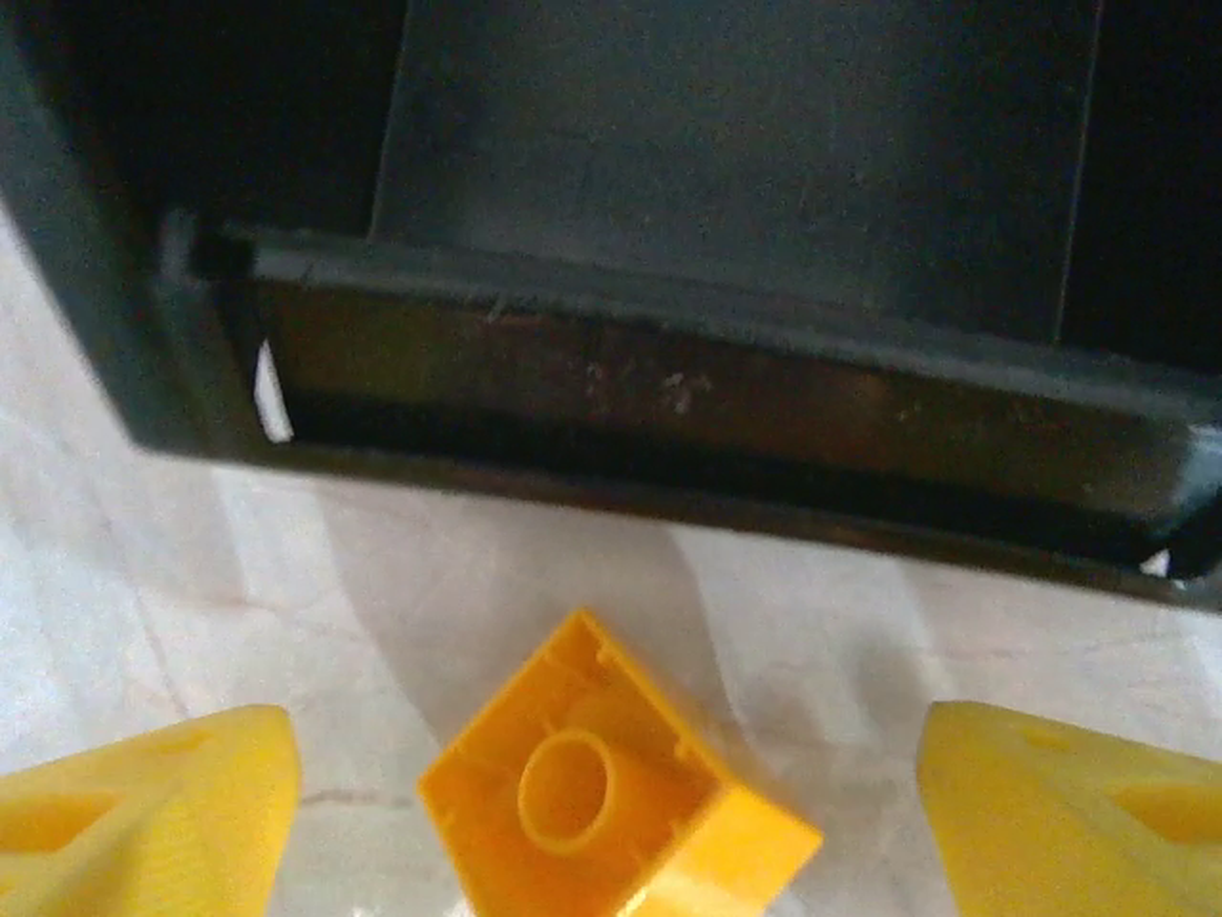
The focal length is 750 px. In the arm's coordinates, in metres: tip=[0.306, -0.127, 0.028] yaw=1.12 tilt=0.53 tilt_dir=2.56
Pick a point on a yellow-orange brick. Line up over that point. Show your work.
Yellow-orange brick: at (611, 793)
Where the gripper would land: (606, 744)
Offset right in the image ~ 0.000 m
Offset up in the image ~ -0.001 m
Image right, in the arm's axes = (cos(yaw), sin(yaw)) = (cos(1.12), sin(1.12)) = (0.436, 0.900)
Image up, in the arm's axes = (-sin(yaw), cos(yaw)) = (-0.900, 0.436)
Move = offset right * image right + offset up * image up = 0.000 * (0.436, 0.900) + (-0.001) * (-0.900, 0.436) = (0.001, 0.000) m
New position = tip + move = (0.306, -0.127) + (0.001, 0.000) = (0.307, -0.127) m
Distance to move = sqrt(0.001**2 + 0.000**2) = 0.001 m
Lined up before the move (within 0.02 m)? 0.001 < 0.02, so yes
